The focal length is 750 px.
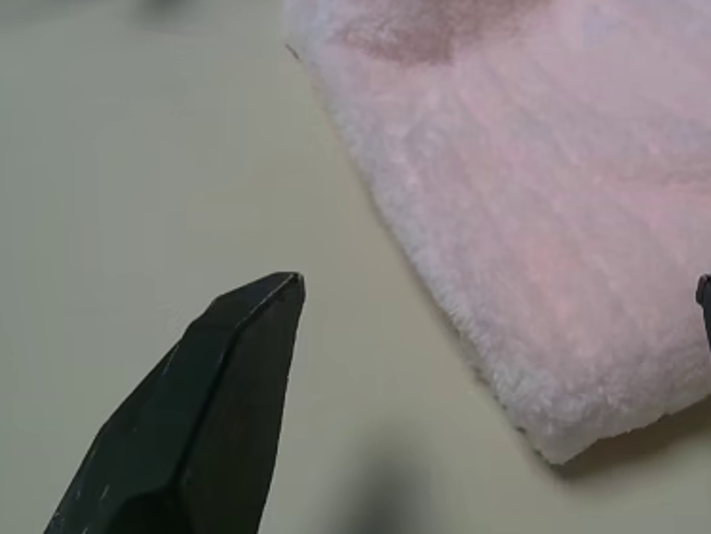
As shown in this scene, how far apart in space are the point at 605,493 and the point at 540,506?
0.041 ft

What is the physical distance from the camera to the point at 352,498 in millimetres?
139

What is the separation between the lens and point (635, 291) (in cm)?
13.5

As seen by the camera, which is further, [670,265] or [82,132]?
[82,132]

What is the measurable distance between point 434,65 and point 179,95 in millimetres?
94

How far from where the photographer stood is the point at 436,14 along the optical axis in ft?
0.61

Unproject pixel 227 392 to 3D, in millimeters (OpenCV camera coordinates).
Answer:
(-15, 15, 93)

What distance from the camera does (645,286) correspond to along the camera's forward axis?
13.5 cm

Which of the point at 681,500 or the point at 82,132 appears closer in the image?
the point at 681,500

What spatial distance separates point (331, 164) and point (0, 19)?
0.17m

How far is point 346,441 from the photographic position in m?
0.15

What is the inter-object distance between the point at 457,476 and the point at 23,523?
7.9 cm

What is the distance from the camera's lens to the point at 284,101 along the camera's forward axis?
0.24m

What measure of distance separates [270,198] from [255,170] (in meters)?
0.01

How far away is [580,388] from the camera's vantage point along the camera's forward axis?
0.421 ft

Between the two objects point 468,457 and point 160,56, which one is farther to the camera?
point 160,56

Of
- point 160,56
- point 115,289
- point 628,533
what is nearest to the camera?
point 628,533

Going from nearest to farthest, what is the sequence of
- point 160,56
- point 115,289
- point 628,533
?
point 628,533 → point 115,289 → point 160,56

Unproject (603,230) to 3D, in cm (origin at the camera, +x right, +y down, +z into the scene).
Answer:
(5.0, -0.7, 14.6)

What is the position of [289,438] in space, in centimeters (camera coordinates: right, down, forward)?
(-1.3, 3.3, 15.0)

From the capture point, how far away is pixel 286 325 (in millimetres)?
115

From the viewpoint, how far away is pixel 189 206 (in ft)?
0.67

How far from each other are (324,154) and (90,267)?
70 millimetres
